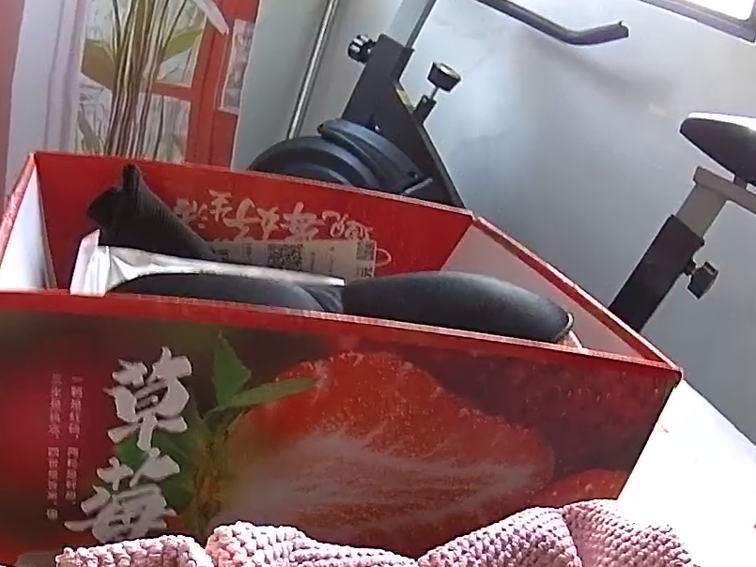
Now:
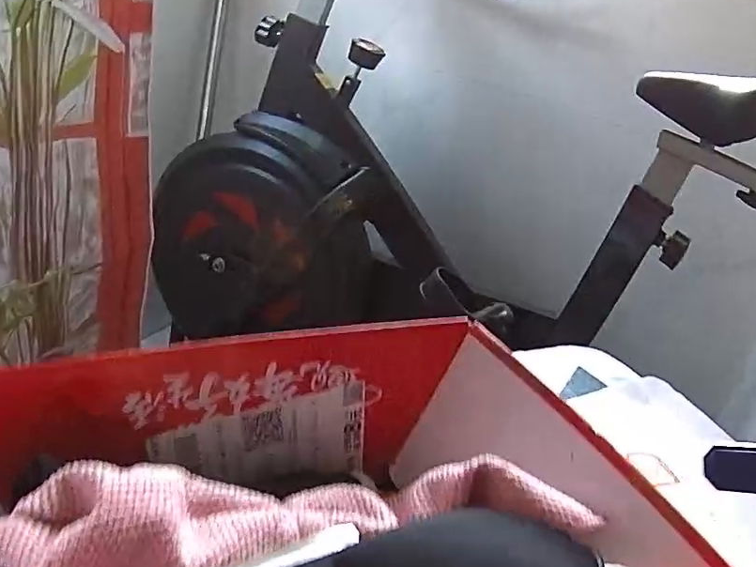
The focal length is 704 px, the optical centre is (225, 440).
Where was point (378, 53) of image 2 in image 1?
[454, 77]
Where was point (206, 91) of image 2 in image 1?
[300, 101]
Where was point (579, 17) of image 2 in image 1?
[645, 74]
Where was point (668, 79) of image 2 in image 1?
[708, 120]
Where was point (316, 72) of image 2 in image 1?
[397, 89]
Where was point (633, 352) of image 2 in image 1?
hidden
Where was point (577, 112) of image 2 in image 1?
[632, 160]
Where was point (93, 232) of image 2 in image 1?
hidden
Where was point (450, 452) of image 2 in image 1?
hidden
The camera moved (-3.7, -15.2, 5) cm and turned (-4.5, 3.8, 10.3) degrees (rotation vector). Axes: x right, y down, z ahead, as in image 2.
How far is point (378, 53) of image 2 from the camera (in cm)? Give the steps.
Match in image 1: (454, 77)
Lens distortion: too large to triangulate
Estimated depth ≈ 92.8 cm
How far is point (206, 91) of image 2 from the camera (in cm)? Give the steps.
Match in image 1: (300, 101)
Lens distortion: too large to triangulate
Estimated depth ≈ 138.3 cm
